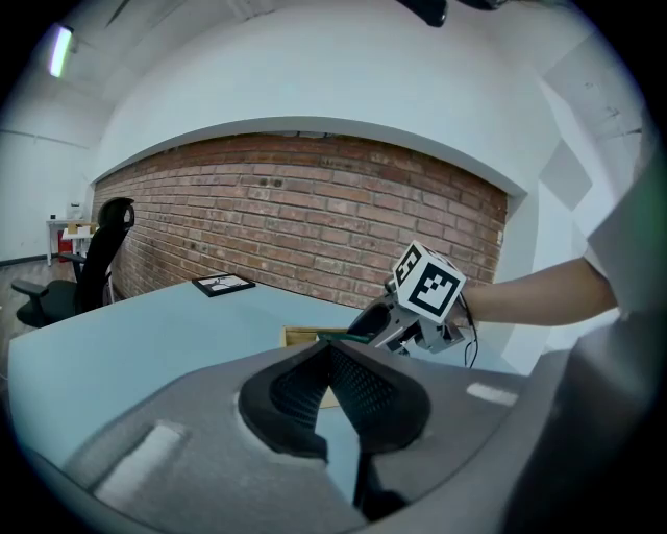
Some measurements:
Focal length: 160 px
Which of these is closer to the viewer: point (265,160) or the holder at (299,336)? holder at (299,336)
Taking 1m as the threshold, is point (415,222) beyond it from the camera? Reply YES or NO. NO
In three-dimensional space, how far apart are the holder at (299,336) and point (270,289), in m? 0.401
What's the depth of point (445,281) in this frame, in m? 0.158
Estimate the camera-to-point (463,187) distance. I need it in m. 0.518
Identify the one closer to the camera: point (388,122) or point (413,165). point (388,122)
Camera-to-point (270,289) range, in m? 0.628
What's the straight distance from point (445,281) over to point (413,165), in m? 0.598
